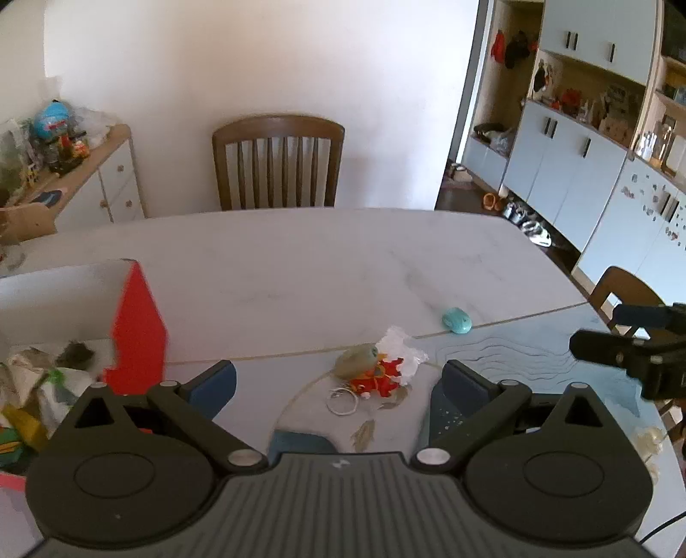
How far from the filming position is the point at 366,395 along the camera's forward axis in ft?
0.961

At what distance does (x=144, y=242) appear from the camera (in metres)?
0.439

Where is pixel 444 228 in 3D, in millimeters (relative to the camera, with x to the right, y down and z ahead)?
(187, -102, 547)

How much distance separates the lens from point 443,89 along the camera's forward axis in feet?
3.408

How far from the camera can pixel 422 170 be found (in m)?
1.283

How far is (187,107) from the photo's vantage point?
867 millimetres

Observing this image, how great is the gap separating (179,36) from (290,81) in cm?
42.4

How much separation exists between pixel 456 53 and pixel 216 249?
1.153 m

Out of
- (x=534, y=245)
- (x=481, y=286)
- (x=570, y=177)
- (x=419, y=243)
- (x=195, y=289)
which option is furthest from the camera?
(x=570, y=177)

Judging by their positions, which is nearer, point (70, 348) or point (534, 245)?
point (70, 348)

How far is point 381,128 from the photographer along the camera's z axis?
3.638ft

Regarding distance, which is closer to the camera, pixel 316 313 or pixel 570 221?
pixel 316 313

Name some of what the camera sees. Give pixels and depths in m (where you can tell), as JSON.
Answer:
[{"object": "red-sided open box", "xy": [137, 326], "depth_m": 0.237}, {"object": "wooden chair", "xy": [278, 161], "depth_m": 1.047}, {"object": "metal ring", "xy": [342, 400]}, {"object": "cluttered sideboard", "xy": [64, 172]}, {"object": "white table", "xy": [300, 258], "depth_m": 0.443}]

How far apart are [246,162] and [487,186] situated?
2.248m

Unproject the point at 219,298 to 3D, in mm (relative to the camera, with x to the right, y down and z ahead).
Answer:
(-146, 15, 372)

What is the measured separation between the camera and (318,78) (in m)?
0.927

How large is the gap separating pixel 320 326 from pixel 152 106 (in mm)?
1003

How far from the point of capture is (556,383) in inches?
12.56
